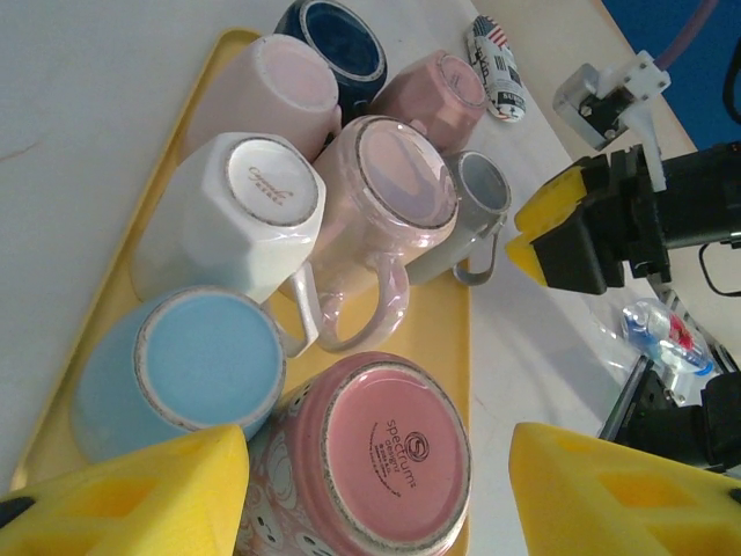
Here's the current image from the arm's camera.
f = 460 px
- First claim: the light blue mug at (207, 366) is not nearer the camera than the navy mug at (337, 35). Second claim: the navy mug at (337, 35) is not nearer the camera than the light blue mug at (207, 366). Which is mistaken, the first claim or the second claim?
- the first claim
- If the arm was aimed at the light blue mug at (207, 366) but stopped at the pale pink mug at (398, 173), on which side of its target did it miss, right or left?
- right
- If this camera image were flipped horizontally twice, which side of the pale pink mug at (398, 173) would the light blue mug at (207, 366) be on: left or right?
- left
- Putting the white mug at (261, 191) and the pink speckled mug at (382, 458) in a lunchbox without changing their sideways order in the image, on which side does the pink speckled mug at (382, 458) end up: right or left?
- right
- In pixel coordinates with the origin at the top-left and y increasing downward, which has the smaller y value: the light blue mug at (207, 366) or the navy mug at (337, 35)?
- the navy mug
